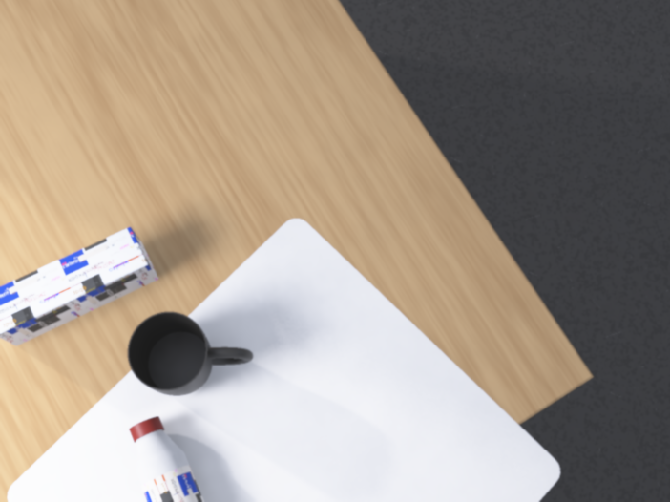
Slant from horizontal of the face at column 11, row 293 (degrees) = 0
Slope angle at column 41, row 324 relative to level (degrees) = 90
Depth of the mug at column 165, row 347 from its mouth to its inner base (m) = 0.08
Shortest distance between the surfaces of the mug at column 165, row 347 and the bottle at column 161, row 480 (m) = 0.02
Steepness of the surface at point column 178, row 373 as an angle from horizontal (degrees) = 0
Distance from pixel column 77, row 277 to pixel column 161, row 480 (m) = 0.20
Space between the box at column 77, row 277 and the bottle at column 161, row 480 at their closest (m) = 0.13
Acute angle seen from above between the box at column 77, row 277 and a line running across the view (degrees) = 26
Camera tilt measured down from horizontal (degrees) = 75
